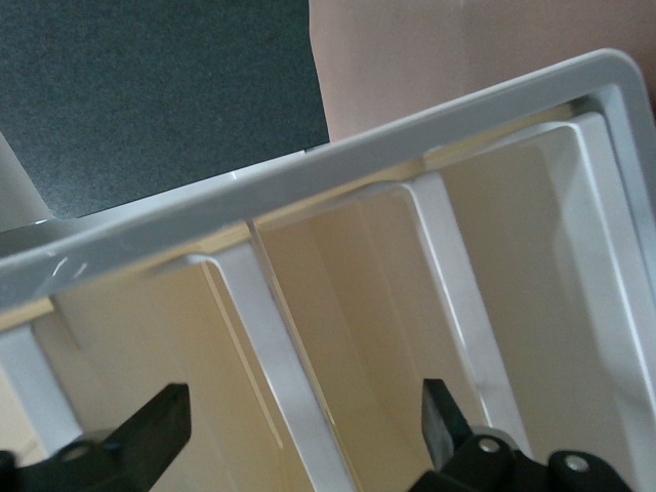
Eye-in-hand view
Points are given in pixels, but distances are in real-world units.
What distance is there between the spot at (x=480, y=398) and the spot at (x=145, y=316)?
142 millimetres
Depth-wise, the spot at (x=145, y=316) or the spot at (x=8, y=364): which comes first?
the spot at (x=8, y=364)
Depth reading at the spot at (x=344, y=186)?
131 millimetres
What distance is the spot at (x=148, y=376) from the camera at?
164 millimetres
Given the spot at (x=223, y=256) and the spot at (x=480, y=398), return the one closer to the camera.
the spot at (x=223, y=256)
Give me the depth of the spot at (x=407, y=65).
305 millimetres
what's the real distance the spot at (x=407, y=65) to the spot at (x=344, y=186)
220 millimetres
